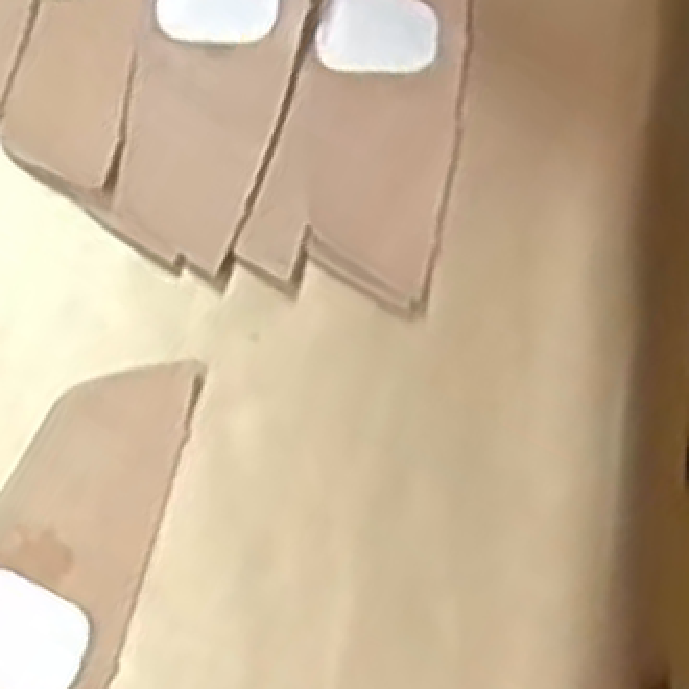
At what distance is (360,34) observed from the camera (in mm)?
510

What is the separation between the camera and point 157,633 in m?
0.440

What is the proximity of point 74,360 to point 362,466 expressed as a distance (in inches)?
3.63

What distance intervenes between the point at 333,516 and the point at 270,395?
42 millimetres

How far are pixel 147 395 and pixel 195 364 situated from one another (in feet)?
0.057

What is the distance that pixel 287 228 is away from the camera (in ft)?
1.594

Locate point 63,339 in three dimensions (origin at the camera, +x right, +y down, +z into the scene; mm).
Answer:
(-85, -2, 474)

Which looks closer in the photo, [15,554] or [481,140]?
[15,554]

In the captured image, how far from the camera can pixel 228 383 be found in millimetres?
471

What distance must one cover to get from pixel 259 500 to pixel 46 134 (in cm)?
13.8

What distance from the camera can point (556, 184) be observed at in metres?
0.496

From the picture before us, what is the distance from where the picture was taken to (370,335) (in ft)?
1.567

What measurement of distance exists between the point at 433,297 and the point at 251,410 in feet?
0.214

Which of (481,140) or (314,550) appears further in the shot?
(481,140)

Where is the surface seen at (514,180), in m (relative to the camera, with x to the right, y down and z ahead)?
(0.053, -0.051, 0.498)

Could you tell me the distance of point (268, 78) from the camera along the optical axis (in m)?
0.496

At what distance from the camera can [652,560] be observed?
1168mm

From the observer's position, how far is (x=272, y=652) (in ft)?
1.438

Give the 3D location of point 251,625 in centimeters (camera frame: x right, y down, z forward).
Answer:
(-2.6, 7.8, 44.1)

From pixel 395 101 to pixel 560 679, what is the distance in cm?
18.6
